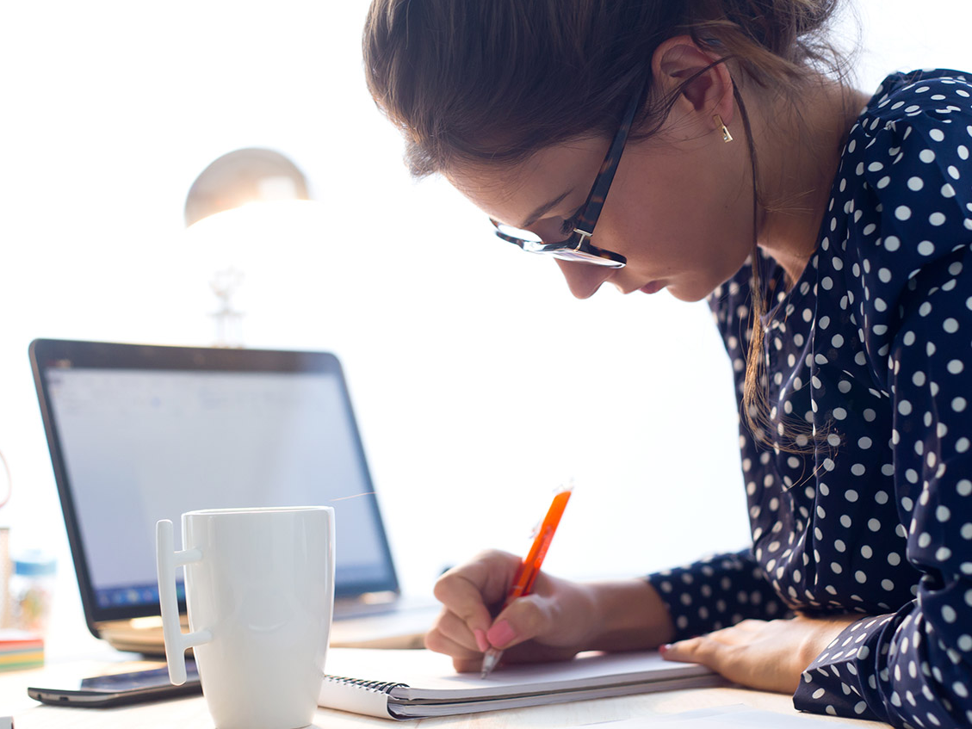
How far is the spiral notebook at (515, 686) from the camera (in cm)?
64.2
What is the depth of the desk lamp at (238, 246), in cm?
121.3
